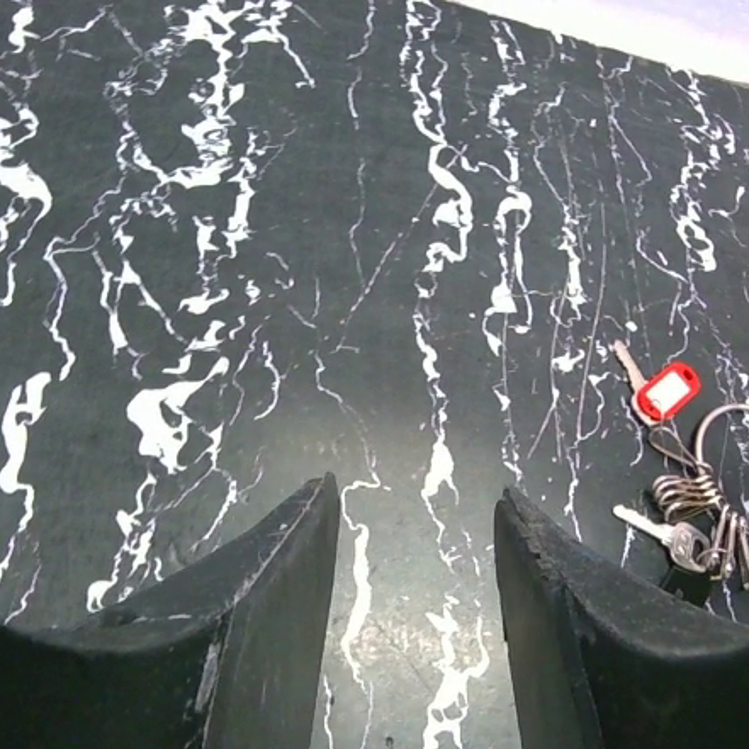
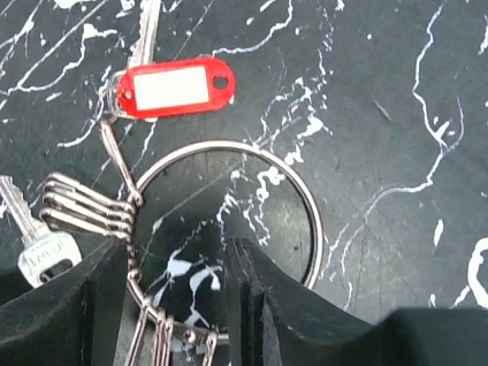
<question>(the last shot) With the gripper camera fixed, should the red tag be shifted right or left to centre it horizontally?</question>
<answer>right</answer>
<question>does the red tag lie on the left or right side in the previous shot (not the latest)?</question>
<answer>right</answer>
